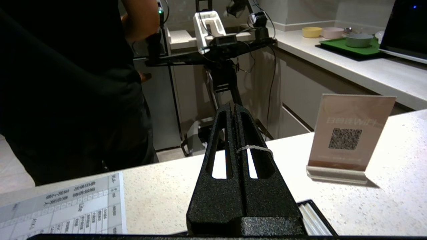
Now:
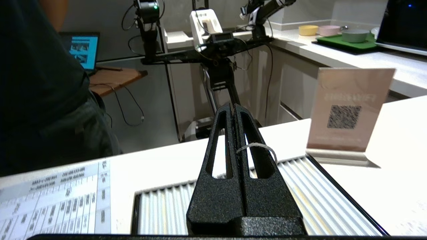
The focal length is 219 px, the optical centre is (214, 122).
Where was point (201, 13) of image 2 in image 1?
[205, 15]
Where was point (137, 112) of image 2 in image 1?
hidden
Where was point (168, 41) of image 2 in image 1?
[171, 41]
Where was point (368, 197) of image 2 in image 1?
[366, 218]
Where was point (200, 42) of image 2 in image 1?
[204, 45]
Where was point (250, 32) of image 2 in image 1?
[253, 33]
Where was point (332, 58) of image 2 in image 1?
[335, 64]
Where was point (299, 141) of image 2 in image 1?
[301, 156]
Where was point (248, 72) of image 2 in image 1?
[250, 72]
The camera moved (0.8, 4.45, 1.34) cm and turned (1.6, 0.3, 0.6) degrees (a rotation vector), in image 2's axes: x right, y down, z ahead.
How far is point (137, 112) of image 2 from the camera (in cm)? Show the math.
Same point in image 1: hidden, so can't triangulate
Depth by eye ≈ 166.2 cm
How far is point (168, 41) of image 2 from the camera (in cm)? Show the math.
Same point in image 1: (171, 41)
Lens distortion: small
Without the rotation = (171, 41) rotated by (-1.6, -0.3, -0.6) degrees = (169, 48)
Parallax in y = 48 − 41 = 7 px, too small to triangulate
Depth by eye ≈ 147.7 cm
